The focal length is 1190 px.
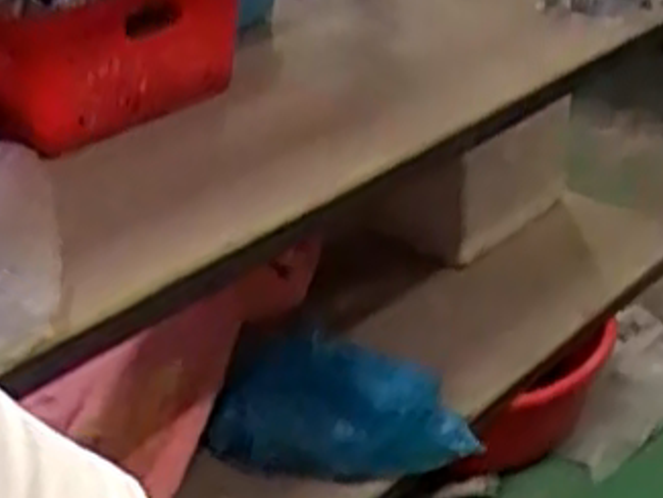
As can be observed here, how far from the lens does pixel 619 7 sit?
1.295 m

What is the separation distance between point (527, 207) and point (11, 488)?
3.959 ft

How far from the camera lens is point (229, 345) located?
1.561 m

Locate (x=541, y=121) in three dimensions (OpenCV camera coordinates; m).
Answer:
(0.211, -0.128, 1.191)

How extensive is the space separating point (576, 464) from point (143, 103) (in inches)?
28.88

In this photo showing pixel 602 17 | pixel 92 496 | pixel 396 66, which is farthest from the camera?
pixel 602 17

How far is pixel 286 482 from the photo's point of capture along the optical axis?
130.0 cm

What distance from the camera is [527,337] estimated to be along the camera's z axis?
1503 millimetres

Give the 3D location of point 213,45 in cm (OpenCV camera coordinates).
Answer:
(-11.8, -20.5, 124.0)

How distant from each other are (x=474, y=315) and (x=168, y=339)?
0.400 meters

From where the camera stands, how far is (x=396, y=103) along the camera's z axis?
112.2 centimetres

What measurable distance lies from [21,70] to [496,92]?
462 mm

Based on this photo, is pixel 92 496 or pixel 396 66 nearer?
pixel 92 496

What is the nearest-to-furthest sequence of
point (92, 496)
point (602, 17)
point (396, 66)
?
point (92, 496)
point (396, 66)
point (602, 17)

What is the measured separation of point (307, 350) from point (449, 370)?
29.9cm

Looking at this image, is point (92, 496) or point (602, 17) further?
point (602, 17)

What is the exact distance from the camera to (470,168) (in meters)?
1.385

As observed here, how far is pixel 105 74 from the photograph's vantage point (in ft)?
3.924

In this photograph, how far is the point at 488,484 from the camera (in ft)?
4.839

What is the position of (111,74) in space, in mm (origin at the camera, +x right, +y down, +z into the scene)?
(-212, -168, 1195)

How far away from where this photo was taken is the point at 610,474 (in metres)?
1.516

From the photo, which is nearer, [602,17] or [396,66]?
[396,66]

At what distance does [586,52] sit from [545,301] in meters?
0.367
